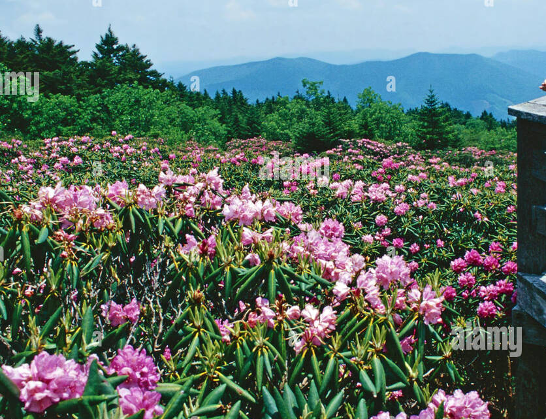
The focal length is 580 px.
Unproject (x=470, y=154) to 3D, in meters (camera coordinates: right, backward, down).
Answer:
(6.06, -17.47, -1.68)

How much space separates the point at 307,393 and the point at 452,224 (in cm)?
390

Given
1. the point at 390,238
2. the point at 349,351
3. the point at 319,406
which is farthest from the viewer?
the point at 390,238

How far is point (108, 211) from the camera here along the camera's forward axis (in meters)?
3.09

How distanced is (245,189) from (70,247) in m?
1.06

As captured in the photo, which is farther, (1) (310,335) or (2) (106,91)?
(2) (106,91)

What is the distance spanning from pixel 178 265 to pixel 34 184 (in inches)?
239

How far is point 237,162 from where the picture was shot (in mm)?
11457

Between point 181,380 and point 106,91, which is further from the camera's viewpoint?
point 106,91

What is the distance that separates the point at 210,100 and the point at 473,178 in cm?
5380

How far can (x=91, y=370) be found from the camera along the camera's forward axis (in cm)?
163

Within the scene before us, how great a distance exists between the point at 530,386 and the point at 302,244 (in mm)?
1745

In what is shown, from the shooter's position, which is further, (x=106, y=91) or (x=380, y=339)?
(x=106, y=91)

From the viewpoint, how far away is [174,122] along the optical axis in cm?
3356

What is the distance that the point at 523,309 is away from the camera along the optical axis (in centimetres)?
355

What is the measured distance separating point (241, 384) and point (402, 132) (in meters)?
38.6

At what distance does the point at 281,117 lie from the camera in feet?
173

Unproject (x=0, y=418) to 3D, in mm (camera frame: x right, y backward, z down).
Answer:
(-808, -1759, 619)

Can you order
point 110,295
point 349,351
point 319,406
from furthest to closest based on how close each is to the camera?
point 110,295 → point 349,351 → point 319,406

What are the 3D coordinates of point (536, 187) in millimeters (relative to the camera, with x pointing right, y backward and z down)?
(1612, -3475, -132)

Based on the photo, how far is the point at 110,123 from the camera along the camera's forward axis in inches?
1278

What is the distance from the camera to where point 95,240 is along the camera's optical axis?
115 inches

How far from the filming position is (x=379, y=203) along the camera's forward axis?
6.41 meters
